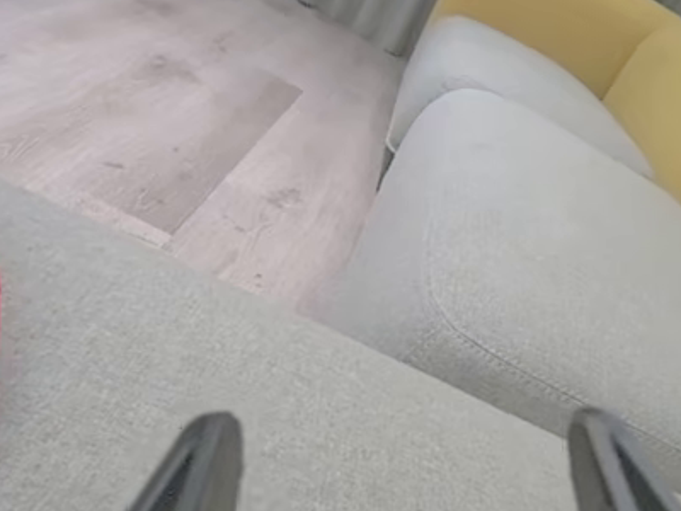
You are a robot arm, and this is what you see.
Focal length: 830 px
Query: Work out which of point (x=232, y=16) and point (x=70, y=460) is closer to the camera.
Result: point (x=70, y=460)
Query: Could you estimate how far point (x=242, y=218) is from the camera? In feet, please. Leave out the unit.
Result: 4.8
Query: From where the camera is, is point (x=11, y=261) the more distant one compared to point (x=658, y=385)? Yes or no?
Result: No.
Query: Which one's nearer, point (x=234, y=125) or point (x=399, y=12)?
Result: point (x=234, y=125)
